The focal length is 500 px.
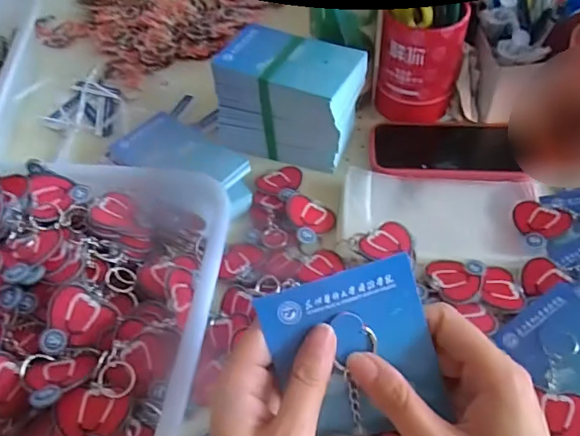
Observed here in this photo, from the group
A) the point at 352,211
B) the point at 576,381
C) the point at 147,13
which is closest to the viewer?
the point at 576,381

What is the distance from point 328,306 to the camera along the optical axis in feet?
0.813

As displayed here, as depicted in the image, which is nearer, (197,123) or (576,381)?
(576,381)

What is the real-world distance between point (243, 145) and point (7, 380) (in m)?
0.320

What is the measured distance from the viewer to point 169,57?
2.268 feet

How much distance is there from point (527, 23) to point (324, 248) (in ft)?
1.082

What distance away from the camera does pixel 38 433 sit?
346 mm

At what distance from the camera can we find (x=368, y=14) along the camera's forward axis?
0.533m

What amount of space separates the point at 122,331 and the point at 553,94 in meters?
0.479

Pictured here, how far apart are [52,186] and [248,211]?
18.1cm

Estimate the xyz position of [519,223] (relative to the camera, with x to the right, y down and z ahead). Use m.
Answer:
(0.218, 0.005, 0.475)

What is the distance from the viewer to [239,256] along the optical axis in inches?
18.73

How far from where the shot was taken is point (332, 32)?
1.773 feet

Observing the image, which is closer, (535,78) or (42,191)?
(42,191)

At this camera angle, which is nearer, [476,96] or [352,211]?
[352,211]

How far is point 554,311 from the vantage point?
0.404 metres

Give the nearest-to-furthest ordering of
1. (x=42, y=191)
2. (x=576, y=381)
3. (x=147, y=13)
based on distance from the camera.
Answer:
(x=576, y=381) → (x=42, y=191) → (x=147, y=13)

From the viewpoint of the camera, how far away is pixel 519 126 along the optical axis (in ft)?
1.816

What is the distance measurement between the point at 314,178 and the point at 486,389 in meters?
0.338

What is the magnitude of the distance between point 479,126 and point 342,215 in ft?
0.691

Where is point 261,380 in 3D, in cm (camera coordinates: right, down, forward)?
(-1.4, 7.8, 24.2)

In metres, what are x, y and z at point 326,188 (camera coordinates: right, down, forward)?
(0.038, -0.031, 0.525)

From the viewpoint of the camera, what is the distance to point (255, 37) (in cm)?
52.7
